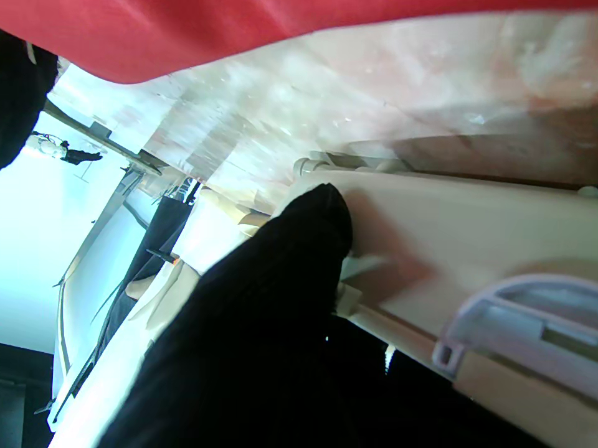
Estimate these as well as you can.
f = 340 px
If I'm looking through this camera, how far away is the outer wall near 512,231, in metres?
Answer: 0.091
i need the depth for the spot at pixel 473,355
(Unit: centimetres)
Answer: 8.0
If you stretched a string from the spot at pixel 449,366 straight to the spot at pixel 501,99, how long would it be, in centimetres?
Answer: 7.4
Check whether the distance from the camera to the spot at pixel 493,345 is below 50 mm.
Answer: no
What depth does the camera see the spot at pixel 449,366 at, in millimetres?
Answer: 82
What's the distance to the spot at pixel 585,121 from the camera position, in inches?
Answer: 3.3
